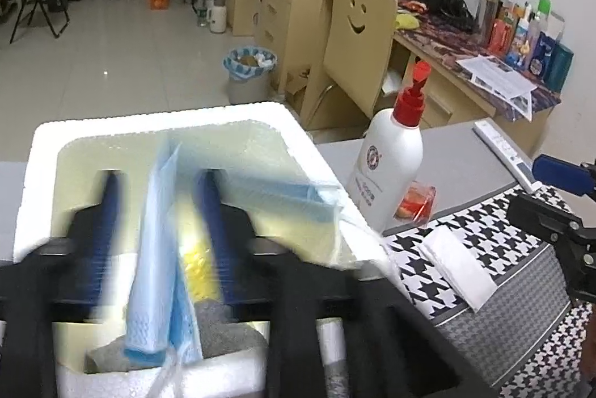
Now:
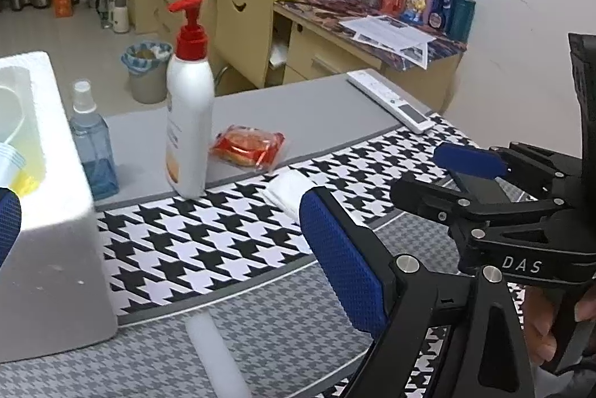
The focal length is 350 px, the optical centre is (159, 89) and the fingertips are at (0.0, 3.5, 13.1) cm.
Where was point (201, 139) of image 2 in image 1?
[395, 199]
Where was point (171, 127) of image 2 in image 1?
[367, 184]
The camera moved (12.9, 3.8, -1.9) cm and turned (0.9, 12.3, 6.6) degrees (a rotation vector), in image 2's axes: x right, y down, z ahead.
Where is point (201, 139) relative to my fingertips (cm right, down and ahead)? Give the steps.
Match in image 1: (395, 199)
Lens distortion: too large to triangulate
Depth ≈ 31.1 cm
Right of the camera ≈ 3.8 cm
Down from the camera ≈ 4.6 cm
Offset = (right, down, depth) − fingertips = (3.8, 4.6, 31.1) − (0.0, 3.5, 13.1) = (3.8, 1.1, 18.0) cm
Between the fingers? no
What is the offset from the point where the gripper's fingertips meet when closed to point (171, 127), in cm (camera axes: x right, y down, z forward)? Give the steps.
Match in image 1: (367, 184)
Lens distortion: too large to triangulate
Depth ≈ 32.6 cm
Right of the camera = (x − centre x) × depth / focal length = (171 − 159) × 32.6 / 350 = 1.1 cm
Down from the camera = (y − centre y) × depth / focal length = (127 − 89) × 32.6 / 350 = 3.5 cm
Offset = (right, down, depth) − fingertips = (1.1, 3.5, 32.6) − (0.0, 3.5, 13.1) = (1.1, 0.0, 19.5) cm
Between the fingers? no
